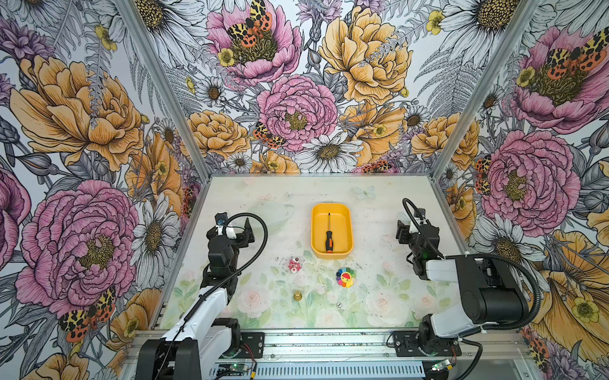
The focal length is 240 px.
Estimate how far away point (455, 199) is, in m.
1.12
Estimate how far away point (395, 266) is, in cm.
93.3
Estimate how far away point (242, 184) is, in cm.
120.2
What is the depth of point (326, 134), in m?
1.10
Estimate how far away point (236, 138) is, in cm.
111.2
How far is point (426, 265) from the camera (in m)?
0.70
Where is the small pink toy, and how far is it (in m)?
(294, 266), 0.879 m
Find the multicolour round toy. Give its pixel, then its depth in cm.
(345, 276), 88.1 cm
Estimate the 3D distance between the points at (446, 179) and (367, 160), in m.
0.41
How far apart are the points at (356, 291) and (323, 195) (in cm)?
46.4
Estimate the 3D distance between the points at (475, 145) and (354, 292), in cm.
76.5
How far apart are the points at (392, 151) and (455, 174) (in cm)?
30.2
